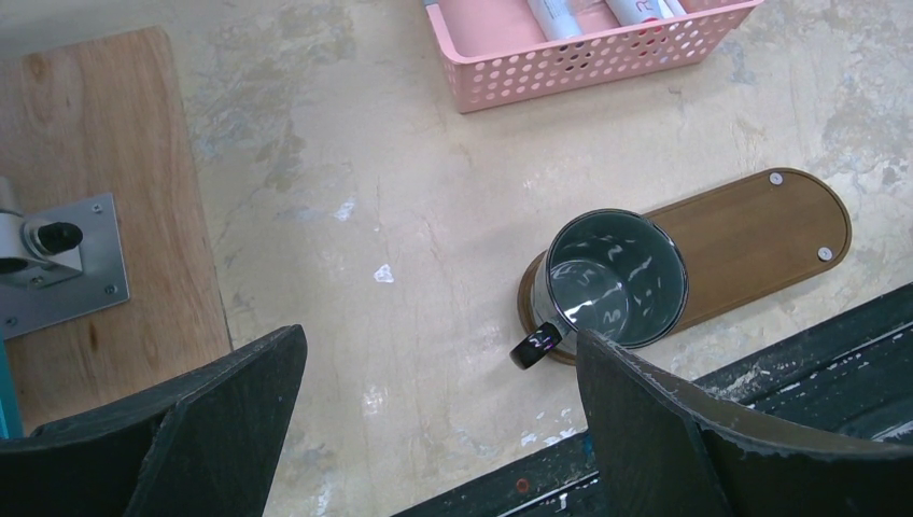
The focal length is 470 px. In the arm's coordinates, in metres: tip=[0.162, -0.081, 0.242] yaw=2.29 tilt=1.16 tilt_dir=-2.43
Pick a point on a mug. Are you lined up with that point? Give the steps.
Mug: pixel (609, 284)
Going straight down, the gripper lands at: (446, 383)
Error right in the picture ≈ 0.125 m
Error up in the picture ≈ 0.073 m
Picture right, in the arm's axes = (cos(yaw), sin(yaw)) = (cos(2.29), sin(2.29)) = (-0.659, 0.752)
Picture up, in the arm's axes = (-sin(yaw), cos(yaw)) = (-0.752, -0.659)
Move = error right × picture right + error up × picture up = 0.125 × (-0.659, 0.752) + 0.073 × (-0.752, -0.659) = (-0.137, 0.046) m
New position = tip + move = (0.162, -0.081) + (-0.137, 0.046) = (0.025, -0.035) m
Distance to move = √((-0.137)² + 0.046²) = 0.145 m
Lined up (within 0.02 m)? 0.145 ≥ 0.02, so no
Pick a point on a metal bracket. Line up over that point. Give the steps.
Metal bracket: pixel (36, 309)
Going straight down, the gripper lands at: (446, 383)
Error right in the picture ≈ -0.325 m
Error up in the picture ≈ 0.051 m
Picture right, in the arm's axes = (cos(yaw), sin(yaw)) = (cos(2.29), sin(2.29)) = (-0.659, 0.752)
Picture up, in the arm's axes = (-sin(yaw), cos(yaw)) = (-0.752, -0.659)
Move = error right × picture right + error up × picture up = -0.325 × (-0.659, 0.752) + 0.051 × (-0.752, -0.659) = (0.176, -0.278) m
New position = tip + move = (0.162, -0.081) + (0.176, -0.278) = (0.338, -0.359) m
Distance to move = √(0.176² + (-0.278)²) = 0.329 m
Lined up before the move (within 0.02 m)? 0.329 ≥ 0.02, so no
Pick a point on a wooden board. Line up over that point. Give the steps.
Wooden board: pixel (749, 231)
Going straight down, the gripper lands at: (446, 383)
Error right in the picture ≈ 0.259 m
Error up in the picture ≈ 0.127 m
Picture right, in the arm's axes = (cos(yaw), sin(yaw)) = (cos(2.29), sin(2.29)) = (-0.659, 0.752)
Picture up, in the arm's axes = (-sin(yaw), cos(yaw)) = (-0.752, -0.659)
Move = error right × picture right + error up × picture up = 0.259 × (-0.659, 0.752) + 0.127 × (-0.752, -0.659) = (-0.266, 0.111) m
New position = tip + move = (0.162, -0.081) + (-0.266, 0.111) = (-0.104, 0.030) m
Distance to move = √((-0.266)² + 0.111²) = 0.288 m
Lined up before the move (within 0.02 m)? 0.288 ≥ 0.02, so no
